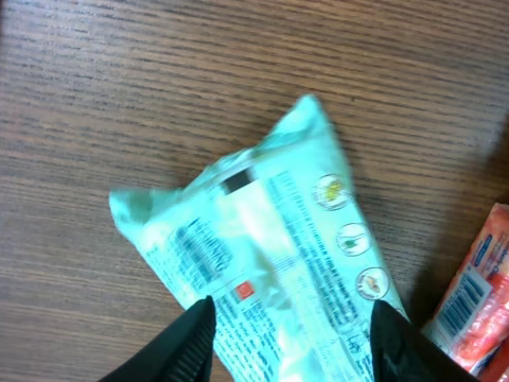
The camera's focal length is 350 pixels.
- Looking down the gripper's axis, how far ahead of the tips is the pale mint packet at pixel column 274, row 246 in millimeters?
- 32 millimeters
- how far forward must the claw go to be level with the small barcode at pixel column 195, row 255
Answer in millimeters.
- 31 millimeters
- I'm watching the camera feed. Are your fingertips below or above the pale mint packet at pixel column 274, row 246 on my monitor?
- below
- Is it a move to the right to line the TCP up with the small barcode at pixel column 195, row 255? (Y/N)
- N
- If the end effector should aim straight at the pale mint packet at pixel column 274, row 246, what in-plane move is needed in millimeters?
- 7 millimeters left; 1 millimeter up
